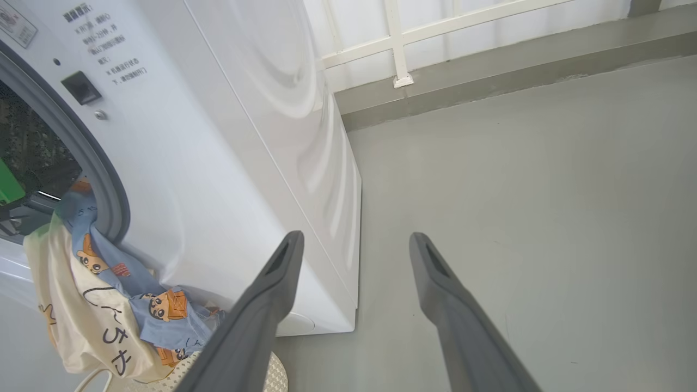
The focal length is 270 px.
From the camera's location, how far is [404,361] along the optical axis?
0.377 metres

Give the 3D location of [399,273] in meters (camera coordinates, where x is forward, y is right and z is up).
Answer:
(0.490, 0.095, -0.145)

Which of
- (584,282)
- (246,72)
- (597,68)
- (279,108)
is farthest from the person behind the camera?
(597,68)

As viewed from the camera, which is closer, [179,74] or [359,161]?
[179,74]

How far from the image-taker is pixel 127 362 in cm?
32.5

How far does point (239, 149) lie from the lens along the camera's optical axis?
0.712 feet

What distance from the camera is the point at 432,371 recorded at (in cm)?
35.7

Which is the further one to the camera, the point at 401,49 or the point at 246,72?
the point at 401,49

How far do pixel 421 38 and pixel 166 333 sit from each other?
0.955 meters

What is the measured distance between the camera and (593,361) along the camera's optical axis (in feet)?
1.006

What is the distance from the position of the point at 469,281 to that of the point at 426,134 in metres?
0.498

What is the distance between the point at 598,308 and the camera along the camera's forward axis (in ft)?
1.133

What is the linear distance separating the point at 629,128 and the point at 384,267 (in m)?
0.641

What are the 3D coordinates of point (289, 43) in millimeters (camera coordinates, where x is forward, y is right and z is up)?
(371, -83, 213)

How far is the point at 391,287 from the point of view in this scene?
473mm

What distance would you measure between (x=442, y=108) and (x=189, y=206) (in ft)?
2.774

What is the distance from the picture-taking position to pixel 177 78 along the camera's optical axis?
170 mm
